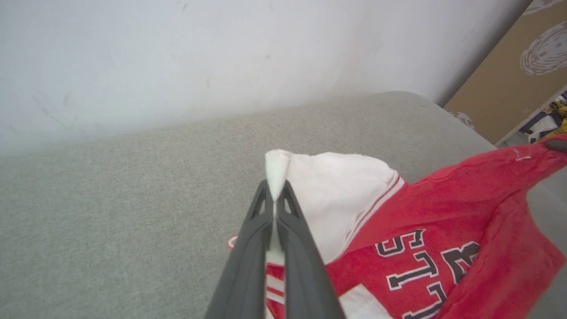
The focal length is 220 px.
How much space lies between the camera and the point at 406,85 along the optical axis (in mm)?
779

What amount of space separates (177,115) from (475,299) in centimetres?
52.3

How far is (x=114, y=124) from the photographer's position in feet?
1.328

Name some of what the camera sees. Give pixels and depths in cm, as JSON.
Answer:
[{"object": "garment", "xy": [465, 212], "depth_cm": 26.1}, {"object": "brown cardboard panel", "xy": [522, 66], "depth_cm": 69.8}, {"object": "white wall", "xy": [221, 53], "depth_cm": 40.2}]

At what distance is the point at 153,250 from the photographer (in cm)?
19.4

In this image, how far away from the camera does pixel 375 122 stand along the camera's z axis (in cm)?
38.3

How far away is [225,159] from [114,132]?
28.6 cm

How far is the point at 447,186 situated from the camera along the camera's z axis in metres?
0.255

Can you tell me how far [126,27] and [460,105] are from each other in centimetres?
115.8

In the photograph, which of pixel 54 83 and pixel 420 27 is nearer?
pixel 54 83

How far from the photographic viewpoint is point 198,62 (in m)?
0.394

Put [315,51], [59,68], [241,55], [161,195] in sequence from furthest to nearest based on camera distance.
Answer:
[315,51], [241,55], [59,68], [161,195]

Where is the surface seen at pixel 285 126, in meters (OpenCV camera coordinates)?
(0.005, -0.041, 0.345)

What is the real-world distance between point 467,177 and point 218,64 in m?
0.430

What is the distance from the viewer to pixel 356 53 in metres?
0.559

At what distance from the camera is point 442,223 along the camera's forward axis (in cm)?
25.3

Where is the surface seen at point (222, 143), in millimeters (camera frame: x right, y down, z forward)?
(-83, -14, 304)

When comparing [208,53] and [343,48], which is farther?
[343,48]
